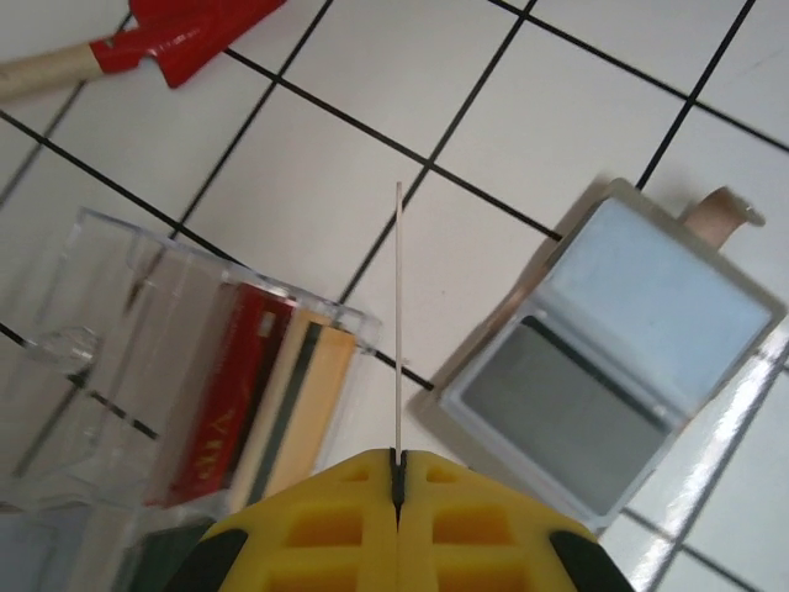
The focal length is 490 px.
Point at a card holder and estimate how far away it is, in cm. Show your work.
Location: (617, 358)
Opposite edges: (508, 476), (740, 199)
Size in the image = √((740 − 508)² + (476 − 199)²) = 361 px
Real size ≈ 17.0 cm
Distance from the camera = focal length × real size / size in the image = 490 × 17.0 / 361 = 23.1 cm
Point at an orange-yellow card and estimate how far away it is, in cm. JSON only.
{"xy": [314, 401], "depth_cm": 22.6}
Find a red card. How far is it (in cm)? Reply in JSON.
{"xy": [227, 395], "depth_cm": 19.2}
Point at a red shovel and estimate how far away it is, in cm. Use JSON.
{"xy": [186, 30], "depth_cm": 27.1}
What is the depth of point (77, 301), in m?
0.266
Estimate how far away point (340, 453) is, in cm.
24.6
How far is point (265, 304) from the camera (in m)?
0.200
